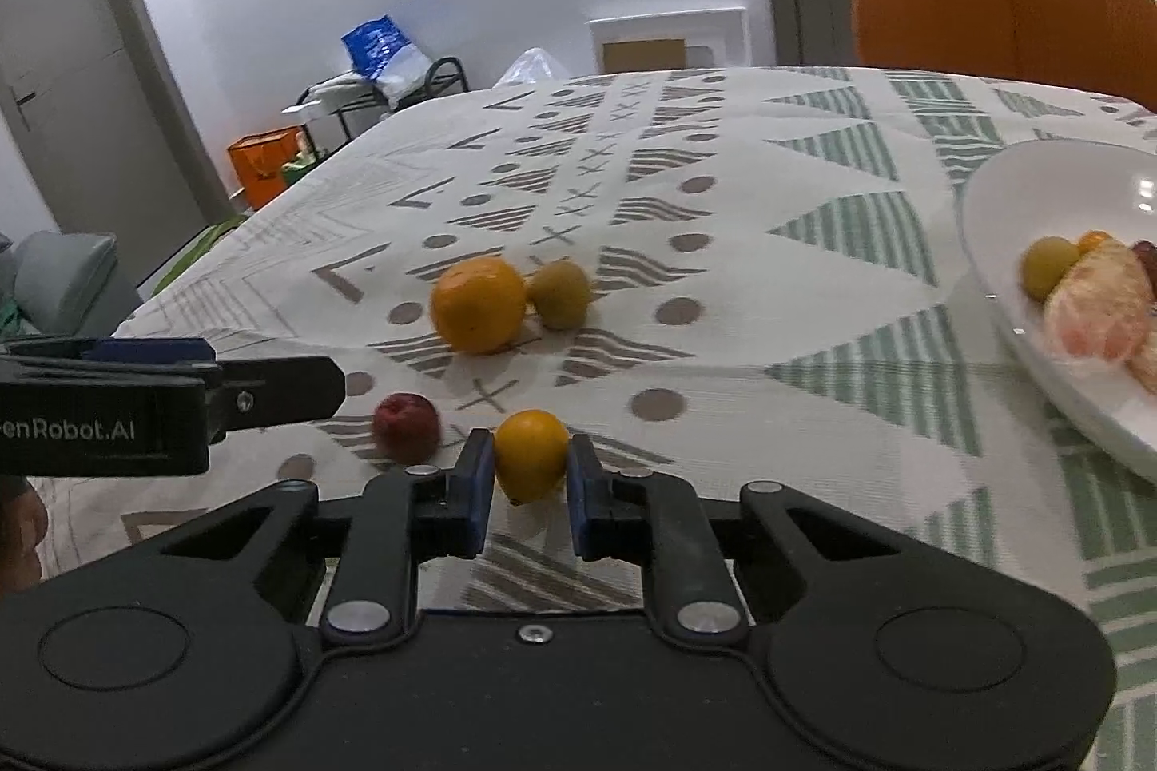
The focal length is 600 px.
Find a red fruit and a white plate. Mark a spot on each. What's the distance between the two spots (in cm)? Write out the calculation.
Red fruit: at (407, 424), depth ≈ 19.5 cm
White plate: at (1038, 207), depth ≈ 18.7 cm
Difference in the image plane ≈ 27.4 cm
Depth difference = 19.5 − 18.7 = 0.8 cm
Total distance = √(difference in the image plane² + depth difference²) = √(27.4² + 0.8²) = 27.4 cm
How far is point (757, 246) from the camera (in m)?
0.247
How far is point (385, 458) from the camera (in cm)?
20.5
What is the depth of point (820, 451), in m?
0.162
